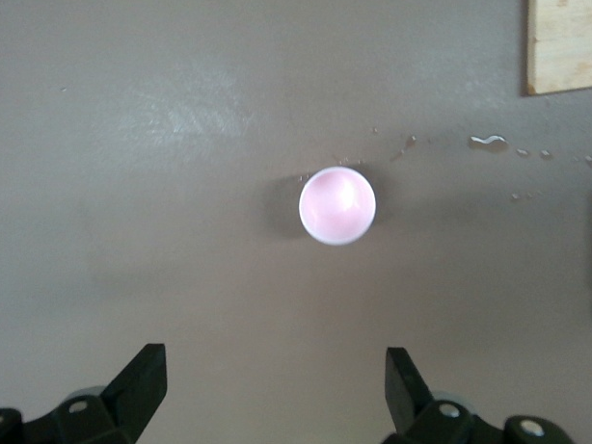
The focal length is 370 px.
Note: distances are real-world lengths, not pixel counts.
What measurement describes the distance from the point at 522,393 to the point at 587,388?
0.302ft

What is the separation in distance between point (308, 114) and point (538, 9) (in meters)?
0.267

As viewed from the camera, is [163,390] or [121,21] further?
[121,21]

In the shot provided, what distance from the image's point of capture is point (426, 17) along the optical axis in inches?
16.02

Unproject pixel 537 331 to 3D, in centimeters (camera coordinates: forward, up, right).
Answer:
(49.9, -15.0, 32.9)

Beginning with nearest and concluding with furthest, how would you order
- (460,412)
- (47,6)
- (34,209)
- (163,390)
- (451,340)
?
(460,412) → (163,390) → (47,6) → (34,209) → (451,340)

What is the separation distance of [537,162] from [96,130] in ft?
1.722

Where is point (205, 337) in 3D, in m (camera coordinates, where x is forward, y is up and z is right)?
(0.503, -0.156, -0.121)

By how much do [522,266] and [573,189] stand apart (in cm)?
11.2

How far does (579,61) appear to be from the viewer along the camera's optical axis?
1.327ft

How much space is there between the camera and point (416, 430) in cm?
9.4

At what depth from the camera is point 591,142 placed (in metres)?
0.438

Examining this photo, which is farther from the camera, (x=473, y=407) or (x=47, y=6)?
(x=473, y=407)

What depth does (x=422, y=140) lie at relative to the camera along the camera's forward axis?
1.441 ft

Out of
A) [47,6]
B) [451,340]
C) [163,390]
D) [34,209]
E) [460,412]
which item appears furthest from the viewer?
[451,340]

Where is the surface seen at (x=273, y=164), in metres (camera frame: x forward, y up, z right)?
(0.447, 0.069, -0.027)

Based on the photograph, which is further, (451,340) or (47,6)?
(451,340)

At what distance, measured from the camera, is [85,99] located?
0.429m

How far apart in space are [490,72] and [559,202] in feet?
0.604

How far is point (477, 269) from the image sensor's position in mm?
478

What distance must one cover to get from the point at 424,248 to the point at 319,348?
0.194 metres

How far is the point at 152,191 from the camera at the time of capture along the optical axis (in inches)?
17.92

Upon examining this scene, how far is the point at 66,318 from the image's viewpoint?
49.7 centimetres
